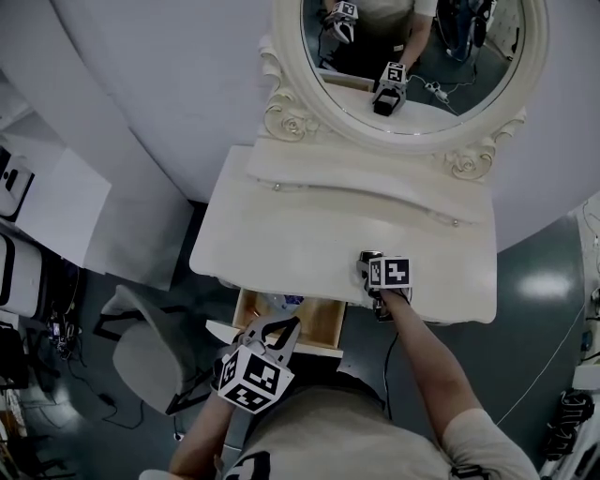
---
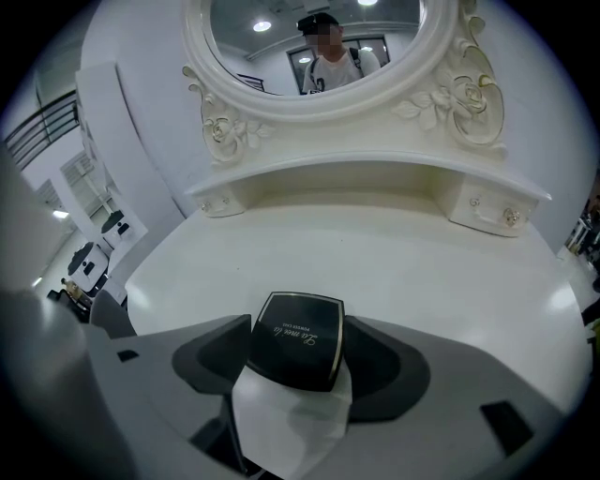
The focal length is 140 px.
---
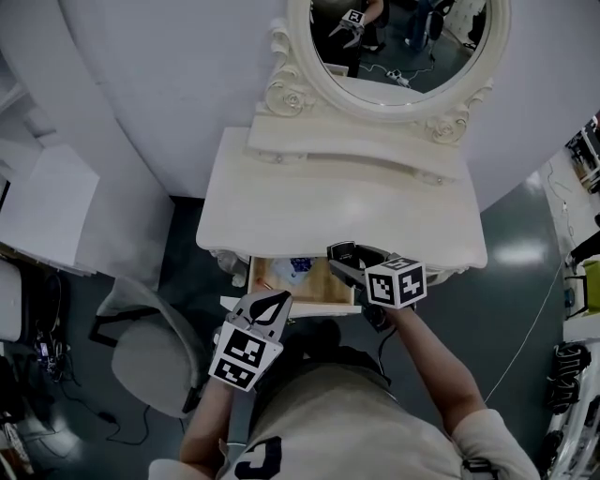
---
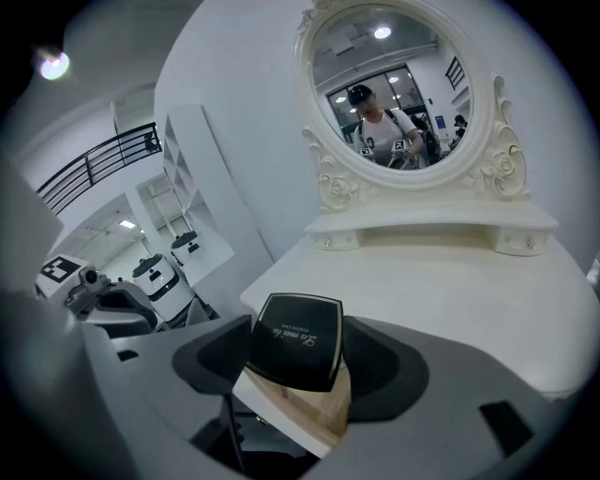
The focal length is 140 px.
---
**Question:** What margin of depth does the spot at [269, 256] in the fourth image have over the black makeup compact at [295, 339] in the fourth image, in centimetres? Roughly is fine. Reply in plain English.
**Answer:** The gap is 107 centimetres.

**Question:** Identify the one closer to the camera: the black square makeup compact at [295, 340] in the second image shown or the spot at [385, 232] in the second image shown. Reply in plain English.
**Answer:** The black square makeup compact at [295, 340] in the second image shown is closer.

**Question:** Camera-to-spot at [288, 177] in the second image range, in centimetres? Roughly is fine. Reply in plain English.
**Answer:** The camera is 30 centimetres from the spot at [288, 177] in the second image.

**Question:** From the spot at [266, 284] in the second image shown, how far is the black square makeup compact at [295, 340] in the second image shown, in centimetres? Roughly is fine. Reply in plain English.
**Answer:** Somewhere around 7 centimetres.

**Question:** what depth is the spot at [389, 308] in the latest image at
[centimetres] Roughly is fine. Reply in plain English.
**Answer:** Its depth is about 22 centimetres.

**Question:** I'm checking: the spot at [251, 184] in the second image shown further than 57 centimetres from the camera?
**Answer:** No.

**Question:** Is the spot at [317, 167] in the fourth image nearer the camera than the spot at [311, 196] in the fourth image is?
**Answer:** Yes.

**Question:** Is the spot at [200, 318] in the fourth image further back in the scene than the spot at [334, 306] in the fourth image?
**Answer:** Yes.

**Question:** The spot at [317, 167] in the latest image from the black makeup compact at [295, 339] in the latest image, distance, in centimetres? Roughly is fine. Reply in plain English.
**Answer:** 52 centimetres or so.

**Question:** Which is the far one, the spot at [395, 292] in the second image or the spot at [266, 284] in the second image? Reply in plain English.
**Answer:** It's the spot at [266, 284] in the second image.

